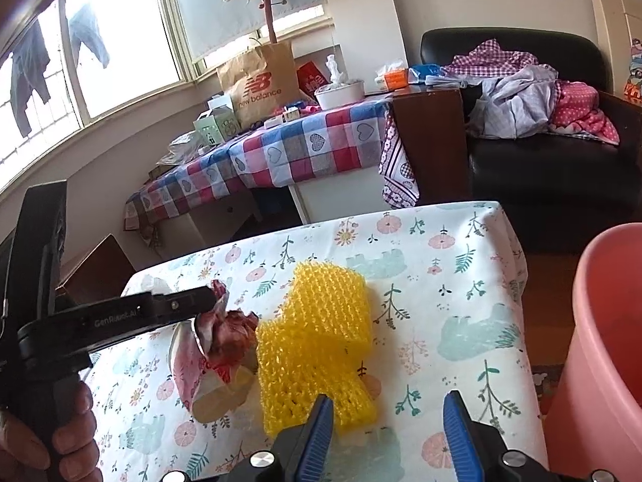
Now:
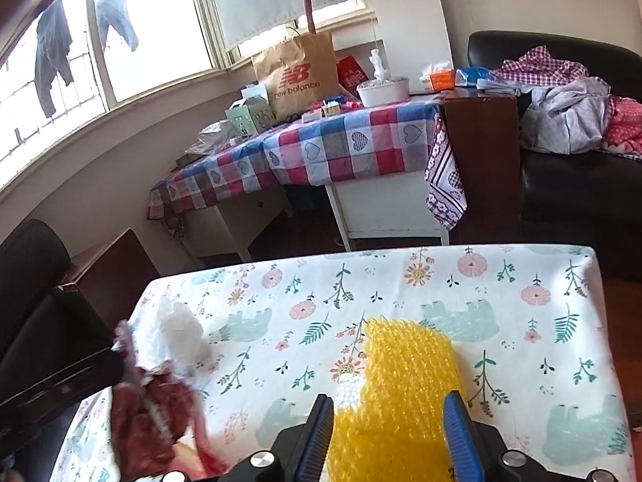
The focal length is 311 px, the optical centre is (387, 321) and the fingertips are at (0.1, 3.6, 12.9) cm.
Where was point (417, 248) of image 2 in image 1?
[346, 218]
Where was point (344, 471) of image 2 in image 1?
[269, 359]
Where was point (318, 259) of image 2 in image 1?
[269, 235]
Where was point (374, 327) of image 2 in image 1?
[300, 268]
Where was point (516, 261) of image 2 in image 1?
[425, 218]
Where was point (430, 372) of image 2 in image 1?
[338, 292]
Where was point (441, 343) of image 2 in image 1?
[352, 276]
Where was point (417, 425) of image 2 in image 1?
[323, 324]
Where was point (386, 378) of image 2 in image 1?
[302, 296]
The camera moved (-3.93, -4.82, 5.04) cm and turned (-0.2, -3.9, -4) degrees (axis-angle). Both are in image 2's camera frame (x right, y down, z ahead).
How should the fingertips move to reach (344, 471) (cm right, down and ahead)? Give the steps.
Match in image 1: (269, 359)
Lens distortion: too large to triangulate
Estimated depth ≈ 12.4 cm
Right of the camera ≈ -1.9 cm
Down from the camera ≈ 6.6 cm
Offset = (right, down, depth) − fingertips = (-1.9, 6.6, 12.4) − (0.1, 3.6, 12.9) = (-2.0, 3.0, -0.5) cm
Is that point where the fingertips would close? no
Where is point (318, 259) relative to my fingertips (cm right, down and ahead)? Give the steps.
Match in image 1: (269, 235)
Lens distortion: too large to triangulate
Estimated depth ≈ 27.9 cm
Right of the camera ≈ -6.4 cm
Down from the camera ≈ -5.7 cm
Offset = (right, down, depth) − fingertips = (-6.4, -5.7, 27.9) − (0.1, 3.6, 12.9) = (-6.5, -9.3, 15.0) cm
Is that point where the fingertips would close? no
